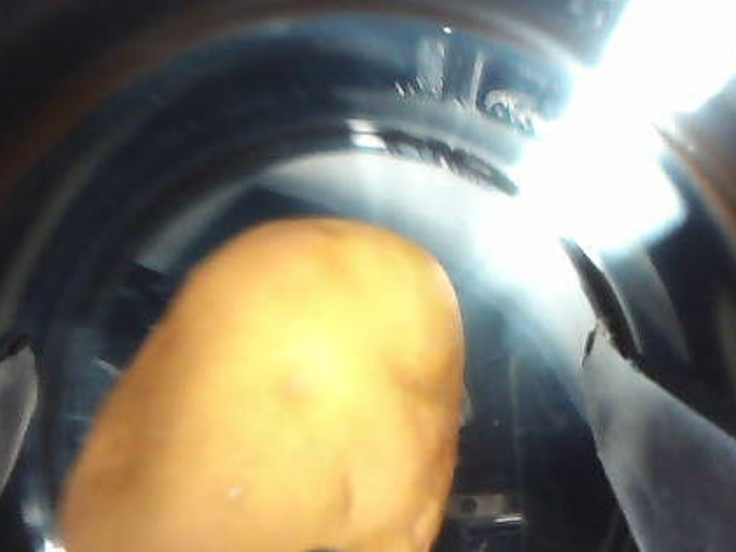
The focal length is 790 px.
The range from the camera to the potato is 0.109 m.
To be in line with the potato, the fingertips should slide 0.005 m to the left.
